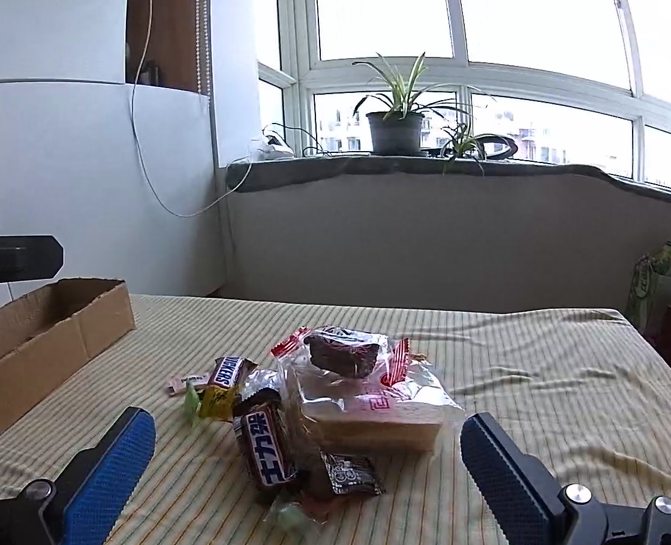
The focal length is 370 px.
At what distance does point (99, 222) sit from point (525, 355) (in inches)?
26.17

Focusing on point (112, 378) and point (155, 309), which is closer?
point (112, 378)

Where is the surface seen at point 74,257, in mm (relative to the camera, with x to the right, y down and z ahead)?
(-422, -35, 494)

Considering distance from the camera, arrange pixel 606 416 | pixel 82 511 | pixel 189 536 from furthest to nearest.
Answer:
1. pixel 606 416
2. pixel 189 536
3. pixel 82 511

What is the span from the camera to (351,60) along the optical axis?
1445 millimetres

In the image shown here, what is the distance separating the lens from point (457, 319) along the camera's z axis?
17.08 inches

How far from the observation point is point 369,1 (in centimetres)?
134.2

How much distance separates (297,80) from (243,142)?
2.139 ft

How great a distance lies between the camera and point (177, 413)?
0.267 m

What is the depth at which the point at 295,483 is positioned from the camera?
185mm

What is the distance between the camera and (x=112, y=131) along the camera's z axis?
551mm

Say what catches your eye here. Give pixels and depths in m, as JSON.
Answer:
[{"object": "white cabinet", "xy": [63, 169], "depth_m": 0.455}]

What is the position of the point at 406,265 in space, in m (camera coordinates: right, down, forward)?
(0.166, -0.017, 0.857)

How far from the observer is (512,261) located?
79.7 cm

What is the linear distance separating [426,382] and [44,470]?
0.970 ft

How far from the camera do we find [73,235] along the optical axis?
488mm

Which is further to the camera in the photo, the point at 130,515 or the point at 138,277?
the point at 138,277

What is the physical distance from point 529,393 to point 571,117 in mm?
1586
